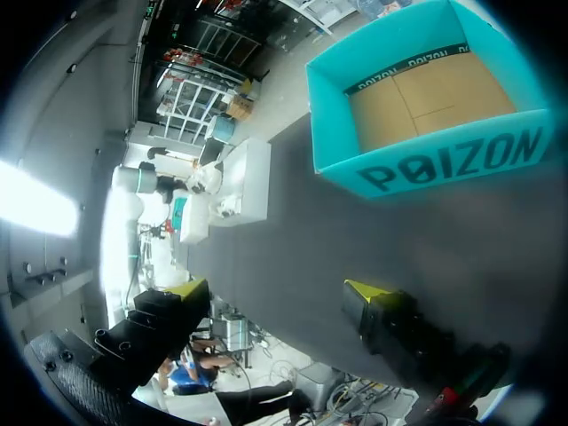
So how far away from us is point (211, 71) in this picture in centimeters? No need to be exact.
239 centimeters
Would point (266, 254) be more than 130 centimeters from the camera in this shot? Write 1 for yes and 0 for no.
0
Depth to point (367, 177), please. Use centimeters. No need to be exact.
24 centimeters
Is the camera more than 40 centimeters away from point (260, 321)? Write 1 for yes and 0 for no.
1
